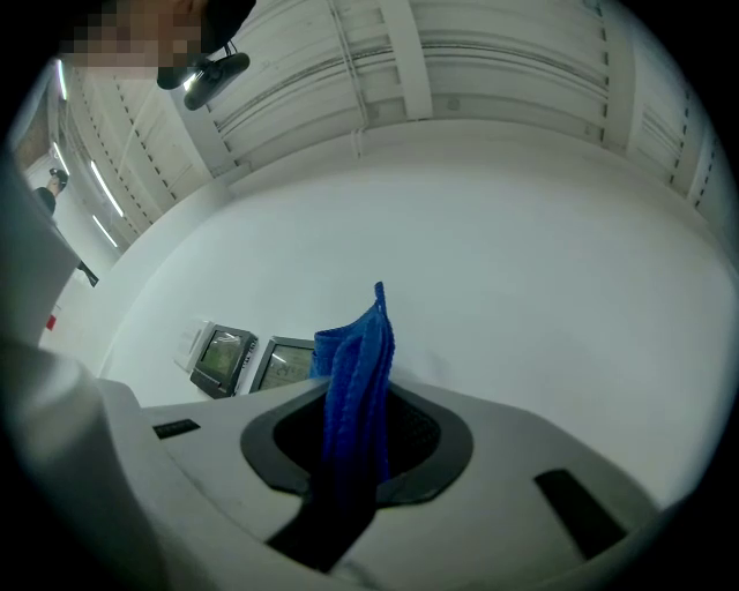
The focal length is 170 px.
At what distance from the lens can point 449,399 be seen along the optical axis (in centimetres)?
7.2

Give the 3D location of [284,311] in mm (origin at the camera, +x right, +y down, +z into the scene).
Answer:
(-107, 22, 204)

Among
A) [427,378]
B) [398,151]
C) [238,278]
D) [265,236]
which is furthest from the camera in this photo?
[398,151]

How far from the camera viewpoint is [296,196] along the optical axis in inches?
20.24

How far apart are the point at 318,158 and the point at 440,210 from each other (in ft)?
3.434

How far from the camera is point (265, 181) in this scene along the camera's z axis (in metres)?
1.038

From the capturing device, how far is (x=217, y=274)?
0.329 m

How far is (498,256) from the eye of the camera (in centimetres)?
16.5

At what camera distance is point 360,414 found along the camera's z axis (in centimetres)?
7.6

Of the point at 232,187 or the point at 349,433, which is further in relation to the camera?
the point at 232,187

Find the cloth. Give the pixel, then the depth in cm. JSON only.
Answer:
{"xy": [356, 375], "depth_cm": 8.0}

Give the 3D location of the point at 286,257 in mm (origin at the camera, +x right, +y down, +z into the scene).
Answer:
(-145, -63, 285)

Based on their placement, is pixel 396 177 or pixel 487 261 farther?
pixel 396 177

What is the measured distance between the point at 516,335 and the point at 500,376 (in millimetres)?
39

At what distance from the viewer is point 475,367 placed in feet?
0.369

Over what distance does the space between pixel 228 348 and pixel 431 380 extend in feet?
0.741

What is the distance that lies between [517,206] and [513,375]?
0.264m

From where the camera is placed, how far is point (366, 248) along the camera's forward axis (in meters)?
0.240
